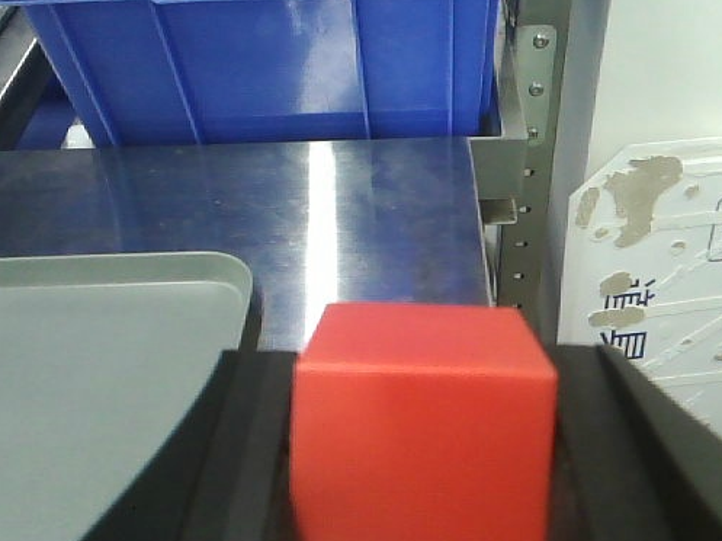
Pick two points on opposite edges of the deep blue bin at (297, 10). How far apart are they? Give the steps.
Physical size: about 31.4 cm
Edge pixels: (28, 10), (496, 10)
Size in pixels = 496 - 28 = 468 px
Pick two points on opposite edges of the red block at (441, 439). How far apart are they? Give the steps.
Physical size: about 3.2 cm
Edge pixels: (292, 439), (552, 439)
Size in pixels = 552 - 292 = 260 px
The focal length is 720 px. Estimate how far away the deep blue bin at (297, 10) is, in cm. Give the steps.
Depth = focal length * physical size / size in pixels = 720 * 31.4 / 468 = 48.3 cm
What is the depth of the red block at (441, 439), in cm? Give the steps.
Depth = focal length * physical size / size in pixels = 720 * 3.2 / 260 = 8.9 cm
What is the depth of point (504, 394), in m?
0.09
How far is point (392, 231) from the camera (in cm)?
47.4
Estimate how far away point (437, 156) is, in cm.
53.9
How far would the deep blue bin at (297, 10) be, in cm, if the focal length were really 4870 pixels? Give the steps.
Depth = focal length * physical size / size in pixels = 4870 * 31.4 / 468 = 326.7 cm
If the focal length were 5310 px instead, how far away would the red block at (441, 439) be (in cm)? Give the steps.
Depth = focal length * physical size / size in pixels = 5310 * 3.2 / 260 = 65.4 cm
